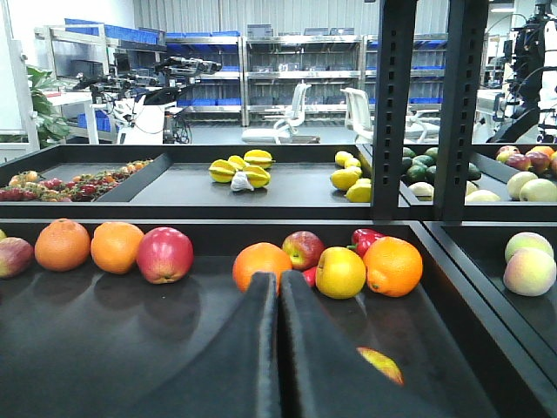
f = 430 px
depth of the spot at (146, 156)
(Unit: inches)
66.4 in.
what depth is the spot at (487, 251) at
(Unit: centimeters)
83.7 cm.
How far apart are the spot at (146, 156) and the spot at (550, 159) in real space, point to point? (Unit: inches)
56.2 in.
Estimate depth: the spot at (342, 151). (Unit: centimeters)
162.0 cm.
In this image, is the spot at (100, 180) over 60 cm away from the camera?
Yes.
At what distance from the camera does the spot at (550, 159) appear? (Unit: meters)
1.415 m.
